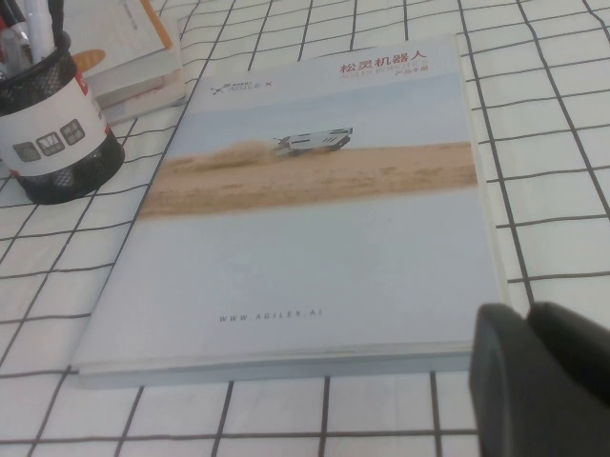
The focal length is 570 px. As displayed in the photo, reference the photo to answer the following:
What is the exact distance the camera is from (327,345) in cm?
27.2

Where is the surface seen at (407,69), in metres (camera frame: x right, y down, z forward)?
(0.084, -0.127, 0.443)

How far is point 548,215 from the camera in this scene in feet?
1.00

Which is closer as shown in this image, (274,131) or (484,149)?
(484,149)

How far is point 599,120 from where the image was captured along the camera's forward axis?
0.35m

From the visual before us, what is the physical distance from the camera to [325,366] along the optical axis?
269 millimetres

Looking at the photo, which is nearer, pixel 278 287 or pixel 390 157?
pixel 278 287

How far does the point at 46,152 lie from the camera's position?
1.368 feet

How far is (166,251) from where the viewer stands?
35.7cm

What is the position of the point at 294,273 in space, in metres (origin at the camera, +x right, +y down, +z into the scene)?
(-0.002, 0.021, 0.314)

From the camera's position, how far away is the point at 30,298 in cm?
36.9

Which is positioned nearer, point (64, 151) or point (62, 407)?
point (62, 407)

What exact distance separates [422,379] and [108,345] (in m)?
0.17

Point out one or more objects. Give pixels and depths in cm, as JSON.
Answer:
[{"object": "brochure", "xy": [315, 220], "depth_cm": 34.4}]

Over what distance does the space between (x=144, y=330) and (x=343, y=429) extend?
0.12 meters

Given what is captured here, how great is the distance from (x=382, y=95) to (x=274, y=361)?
0.23m

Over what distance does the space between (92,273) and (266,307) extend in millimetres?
135

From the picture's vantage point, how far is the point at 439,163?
346mm
